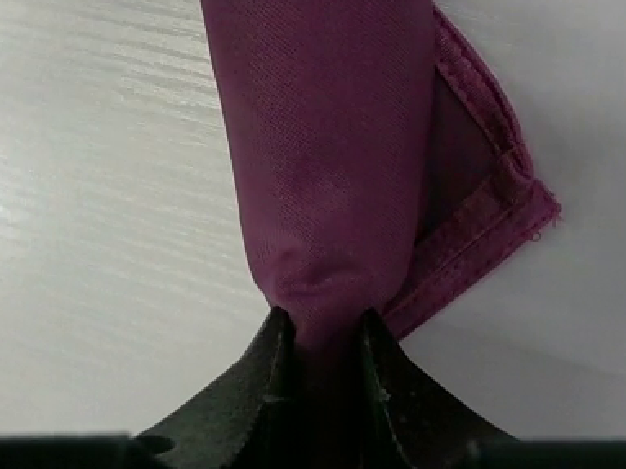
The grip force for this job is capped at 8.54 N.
Operator: Which has more distance from the camera: point (523, 319) or the cloth at (321, 92)?
Robot: point (523, 319)
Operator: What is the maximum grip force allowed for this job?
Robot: 8.54 N
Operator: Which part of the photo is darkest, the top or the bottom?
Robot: The bottom
Operator: Calculate the distance from the cloth at (321, 92) to point (41, 56). Report lengths in cm.
Robot: 7.9
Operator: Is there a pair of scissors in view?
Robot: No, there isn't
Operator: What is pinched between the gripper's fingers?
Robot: A folded maroon cloth
Operator: Taking point (322, 7) as the closer one, how much farther is point (438, 275) in cm?
Robot: 2.5
